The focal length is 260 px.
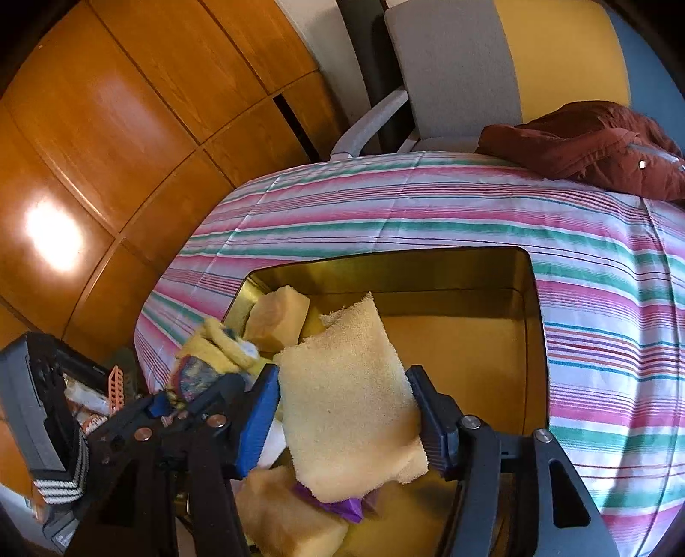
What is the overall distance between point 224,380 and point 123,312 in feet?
2.388

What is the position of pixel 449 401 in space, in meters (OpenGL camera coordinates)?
(0.042, -0.040, -0.092)

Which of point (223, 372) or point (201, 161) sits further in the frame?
point (201, 161)

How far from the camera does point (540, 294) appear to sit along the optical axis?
6.77 inches

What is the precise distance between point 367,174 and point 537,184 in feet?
0.839

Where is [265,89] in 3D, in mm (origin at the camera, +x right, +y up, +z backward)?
(-299, 831, -761)

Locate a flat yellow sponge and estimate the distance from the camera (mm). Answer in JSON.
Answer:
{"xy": [350, 403], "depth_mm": 106}

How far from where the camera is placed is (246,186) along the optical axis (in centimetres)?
62.2

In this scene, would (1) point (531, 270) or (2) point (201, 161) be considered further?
(2) point (201, 161)

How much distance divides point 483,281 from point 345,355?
142 millimetres

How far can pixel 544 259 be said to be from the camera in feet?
0.597

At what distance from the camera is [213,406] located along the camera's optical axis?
13.1 centimetres

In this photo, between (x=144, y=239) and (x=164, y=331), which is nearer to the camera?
(x=164, y=331)

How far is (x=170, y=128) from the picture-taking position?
0.557 meters

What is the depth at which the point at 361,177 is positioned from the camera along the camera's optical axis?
0.385m

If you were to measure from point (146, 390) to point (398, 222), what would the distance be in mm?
526

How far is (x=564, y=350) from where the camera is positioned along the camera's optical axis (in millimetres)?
141

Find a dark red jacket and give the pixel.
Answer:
(590,146)

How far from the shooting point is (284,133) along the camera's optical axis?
0.905m
